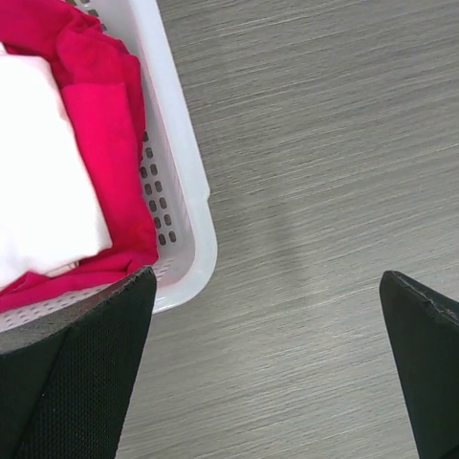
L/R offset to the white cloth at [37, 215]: 17.7 cm to the left.
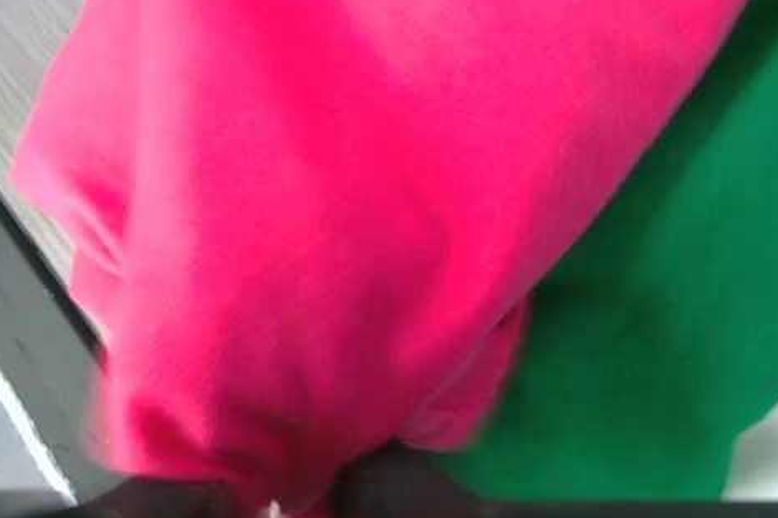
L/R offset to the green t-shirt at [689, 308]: 7.1 cm to the right.
